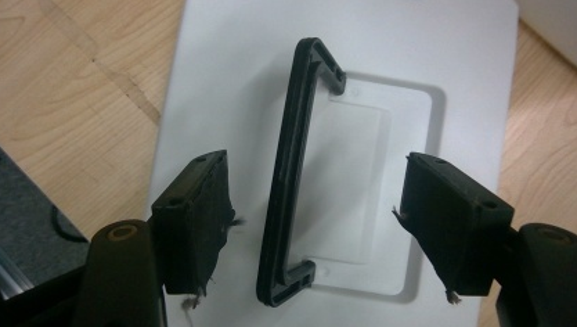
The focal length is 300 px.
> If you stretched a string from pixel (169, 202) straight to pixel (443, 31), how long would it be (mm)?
166
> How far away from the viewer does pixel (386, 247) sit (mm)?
157
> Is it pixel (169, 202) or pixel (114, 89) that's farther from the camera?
pixel (114, 89)
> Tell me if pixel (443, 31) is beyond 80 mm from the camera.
Yes
